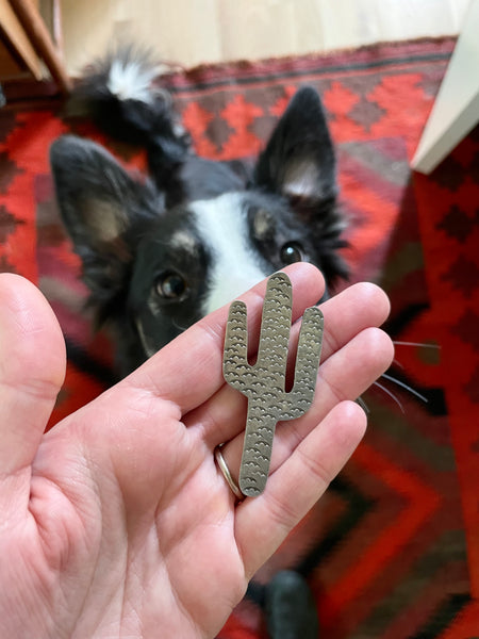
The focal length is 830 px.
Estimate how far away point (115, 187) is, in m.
0.611
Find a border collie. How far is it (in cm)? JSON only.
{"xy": [187, 208], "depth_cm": 60.9}
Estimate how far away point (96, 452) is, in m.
0.472
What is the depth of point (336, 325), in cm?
53.5
